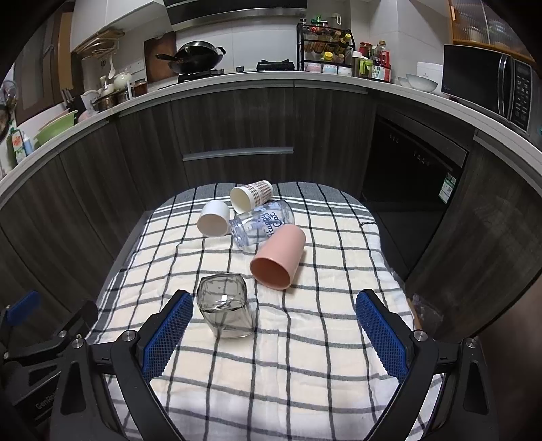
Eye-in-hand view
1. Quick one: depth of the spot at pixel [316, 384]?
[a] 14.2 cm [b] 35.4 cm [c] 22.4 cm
[c] 22.4 cm
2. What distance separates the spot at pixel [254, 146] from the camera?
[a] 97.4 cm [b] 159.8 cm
[a] 97.4 cm
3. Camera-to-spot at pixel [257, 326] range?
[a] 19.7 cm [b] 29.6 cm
[b] 29.6 cm
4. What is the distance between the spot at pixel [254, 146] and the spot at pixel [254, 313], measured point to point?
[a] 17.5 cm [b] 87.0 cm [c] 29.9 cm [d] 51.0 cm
[b] 87.0 cm
